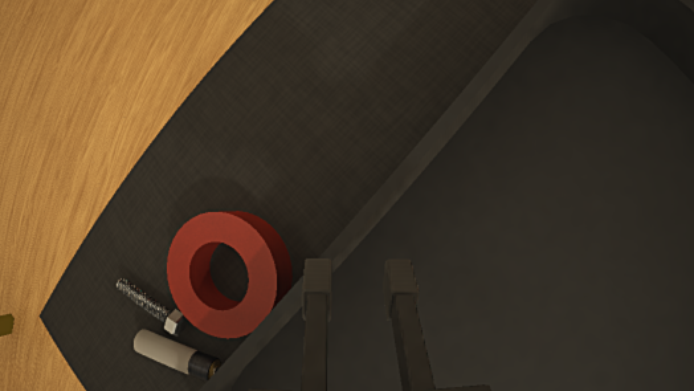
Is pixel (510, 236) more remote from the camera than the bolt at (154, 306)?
Nope.

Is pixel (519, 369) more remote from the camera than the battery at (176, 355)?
Nope.

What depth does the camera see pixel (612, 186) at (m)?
0.156 meters.

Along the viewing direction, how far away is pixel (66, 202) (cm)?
141.4 centimeters.

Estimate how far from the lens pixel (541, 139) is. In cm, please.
16.3 centimeters.

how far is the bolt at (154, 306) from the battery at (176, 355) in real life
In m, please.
0.029 meters.

